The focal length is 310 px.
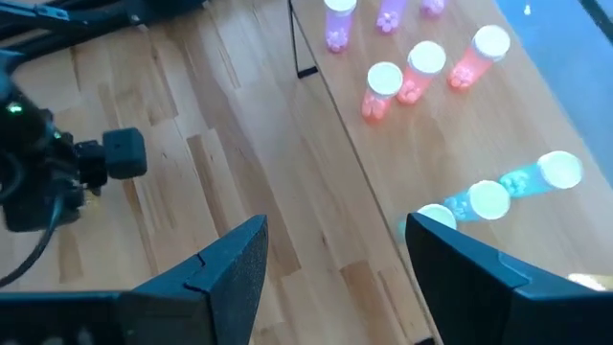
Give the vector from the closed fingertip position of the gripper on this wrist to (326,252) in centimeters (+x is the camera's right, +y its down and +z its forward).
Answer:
(0.7, 8.6, 29.8)

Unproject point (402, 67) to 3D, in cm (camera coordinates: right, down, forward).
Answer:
(9.0, -10.5, 30.8)

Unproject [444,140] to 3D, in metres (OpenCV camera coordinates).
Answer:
(0.124, -0.030, 0.289)

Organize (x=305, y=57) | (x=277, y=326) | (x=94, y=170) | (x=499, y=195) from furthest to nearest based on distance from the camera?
(x=305, y=57)
(x=277, y=326)
(x=94, y=170)
(x=499, y=195)

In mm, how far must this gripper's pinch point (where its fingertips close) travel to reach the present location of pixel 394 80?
158

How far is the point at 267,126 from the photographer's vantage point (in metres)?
0.45

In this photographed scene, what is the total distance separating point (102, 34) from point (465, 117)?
21.35 inches

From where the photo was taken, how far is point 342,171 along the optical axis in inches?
17.03

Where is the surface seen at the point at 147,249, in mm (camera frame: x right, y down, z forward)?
(-221, 102, 411)

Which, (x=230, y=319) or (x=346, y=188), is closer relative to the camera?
(x=230, y=319)

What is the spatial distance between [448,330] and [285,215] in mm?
346

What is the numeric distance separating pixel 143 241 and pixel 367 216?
0.994ft

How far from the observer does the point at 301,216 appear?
0.42m

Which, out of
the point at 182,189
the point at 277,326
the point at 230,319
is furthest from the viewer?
the point at 182,189

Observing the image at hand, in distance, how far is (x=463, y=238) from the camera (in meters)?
0.08

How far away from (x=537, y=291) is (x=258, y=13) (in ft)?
1.75

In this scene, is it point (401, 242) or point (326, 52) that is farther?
point (326, 52)

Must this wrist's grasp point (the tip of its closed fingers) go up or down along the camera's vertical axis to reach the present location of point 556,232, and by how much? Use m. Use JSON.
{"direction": "down", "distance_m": 0.033}

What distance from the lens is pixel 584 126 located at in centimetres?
129.8

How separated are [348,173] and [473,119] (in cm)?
18.0

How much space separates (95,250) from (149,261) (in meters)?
0.08

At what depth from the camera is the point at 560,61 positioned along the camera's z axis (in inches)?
53.97

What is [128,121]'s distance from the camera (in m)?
0.46

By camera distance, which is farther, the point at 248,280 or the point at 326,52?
the point at 326,52

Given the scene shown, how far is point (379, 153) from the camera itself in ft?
0.93

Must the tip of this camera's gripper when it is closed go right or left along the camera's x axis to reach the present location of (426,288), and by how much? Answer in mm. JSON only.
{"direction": "right", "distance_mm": 23}

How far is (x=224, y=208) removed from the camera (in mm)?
422
